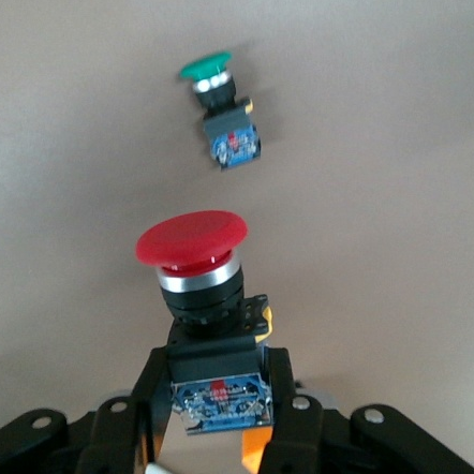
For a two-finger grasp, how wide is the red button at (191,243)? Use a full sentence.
Edge to edge, the red button at (191,243) spans 0.039 m.

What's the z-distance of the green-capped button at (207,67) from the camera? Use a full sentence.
The camera is separated from the green-capped button at (207,67) by 0.279 m.

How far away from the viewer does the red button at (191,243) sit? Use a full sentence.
Seen from the camera, the red button at (191,243) lies at a depth of 0.138 m.

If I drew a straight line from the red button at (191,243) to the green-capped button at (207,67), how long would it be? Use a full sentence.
Measured in 3D, the distance from the red button at (191,243) to the green-capped button at (207,67) is 0.179 m.

